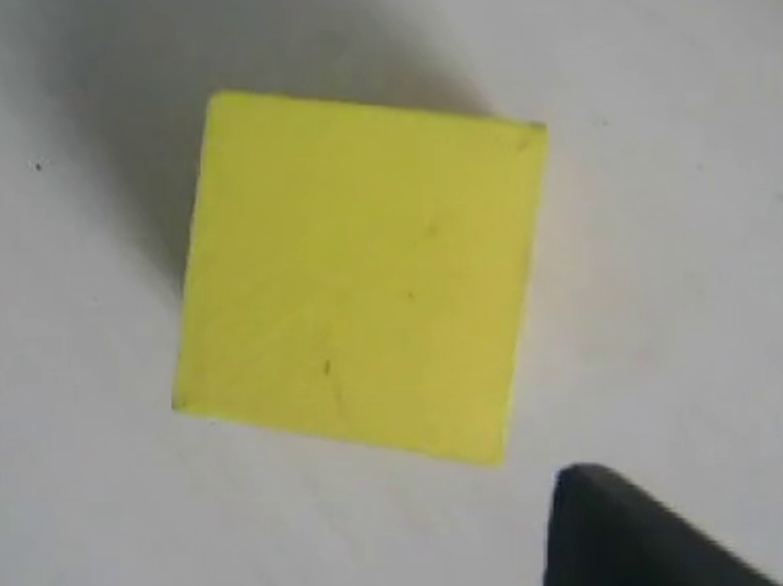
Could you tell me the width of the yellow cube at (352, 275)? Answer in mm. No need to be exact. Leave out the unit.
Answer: 59
